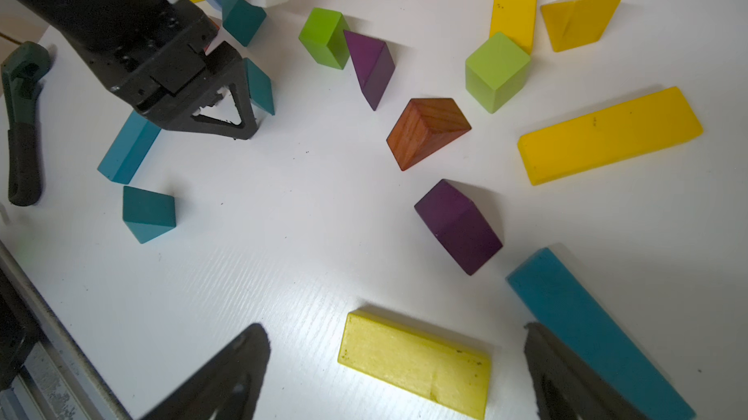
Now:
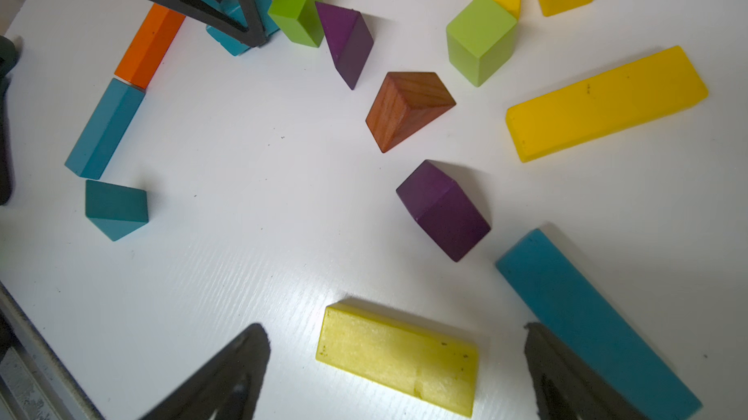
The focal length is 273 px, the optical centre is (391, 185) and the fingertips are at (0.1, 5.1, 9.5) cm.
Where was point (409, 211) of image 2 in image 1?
[428, 226]
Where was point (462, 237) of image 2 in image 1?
[476, 253]
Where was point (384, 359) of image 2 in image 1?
[402, 364]
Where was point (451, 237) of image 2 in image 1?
[466, 252]
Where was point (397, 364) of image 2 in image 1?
[415, 369]
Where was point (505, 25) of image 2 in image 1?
[520, 62]
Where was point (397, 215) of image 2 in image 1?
[416, 230]
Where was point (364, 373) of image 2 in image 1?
[383, 377]
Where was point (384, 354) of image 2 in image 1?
[403, 359]
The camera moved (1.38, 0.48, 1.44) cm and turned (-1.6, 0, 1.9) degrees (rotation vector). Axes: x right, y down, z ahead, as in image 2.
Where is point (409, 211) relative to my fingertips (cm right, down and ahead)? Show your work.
In image 1: (428, 226)
Lens distortion: small
With the camera's turn undone = (428, 226) rotated by (1.6, 0, -1.9) degrees = (429, 217)
Shift in x = 429 - 409 = 20 px
Pixels from centre = 429 - 391 = 38 px
Depth = (focal length × move right - pixels from centre × move ahead) / shift = (273 × 1.38 - 38 × 1.44) / 20 = (376.74 - 54.72) / 20 = 322.02 / 20 = 16.1 cm
Right of the camera = (x - centre x) × depth / focal length = (409 - 391) × 16.1 / 273 = 1.1 cm
Down from the camera = (y - centre y) × depth / focal length = (211 - 185) × 16.1 / 273 = 1.5 cm
Offset = (right, down, depth) - fingertips = (1.1, 1.5, 16.1) - (0.1, 5.1, 9.5) = (1.0, -3.6, 6.6) cm
Between the fingers? no
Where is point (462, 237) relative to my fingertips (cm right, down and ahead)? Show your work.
In image 1: (476, 253)
Lens distortion: small
With the camera's turn undone = (476, 253) rotated by (1.6, 0, -1.9) degrees = (478, 242)
Shift in x = 478 - 462 = 16 px
Pixels from centre = 478 - 391 = 87 px
Depth = (focal length × move right - pixels from centre × move ahead) / shift = (273 × 1.38 - 87 × 1.44) / 16 = (376.74 - 125.28) / 16 = 251.46 / 16 = 15.7 cm
Right of the camera ≈ 4.1 cm
Down from the camera ≈ 2.8 cm
Offset = (right, down, depth) - fingertips = (4.1, 2.8, 15.7) - (0.1, 5.1, 9.5) = (4.0, -2.3, 6.2) cm
Between the fingers? no
